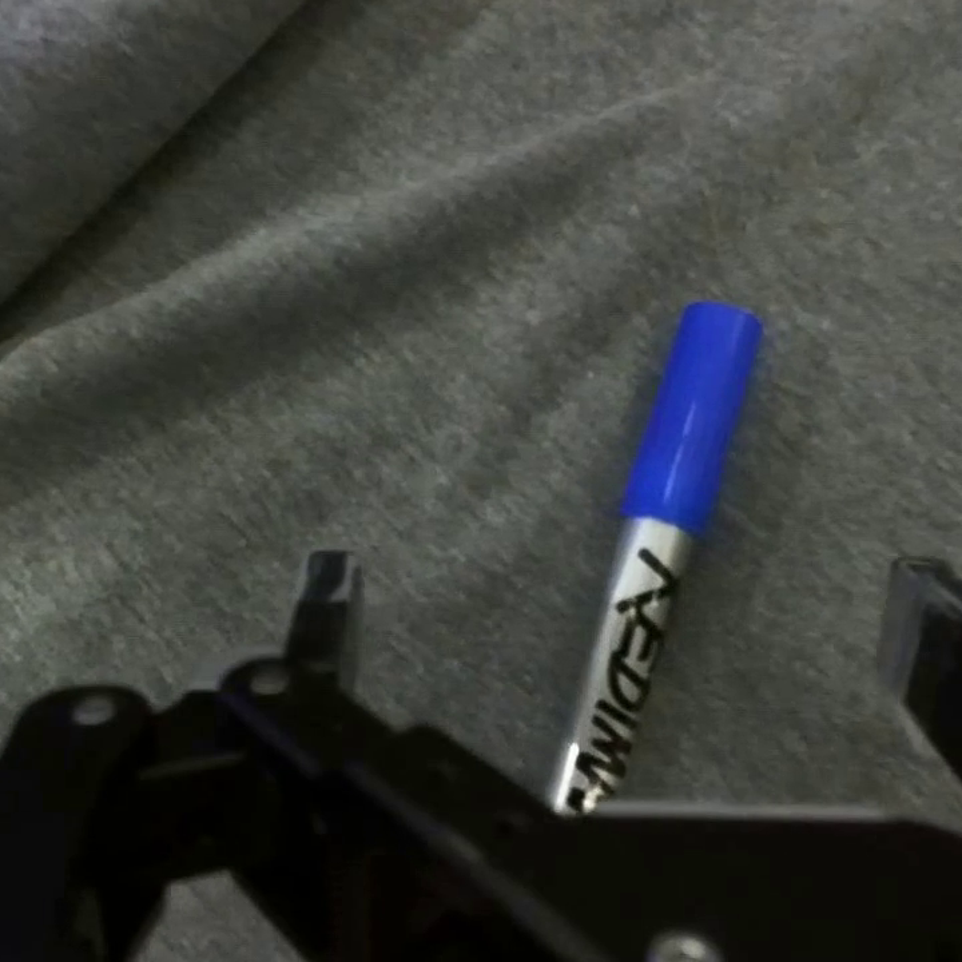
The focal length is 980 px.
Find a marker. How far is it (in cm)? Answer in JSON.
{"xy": [671, 483], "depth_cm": 18.7}
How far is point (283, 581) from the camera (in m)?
0.199
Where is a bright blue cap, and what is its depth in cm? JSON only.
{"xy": [695, 416], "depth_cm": 18.8}
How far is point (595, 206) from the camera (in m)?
0.207
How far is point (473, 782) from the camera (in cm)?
9.0
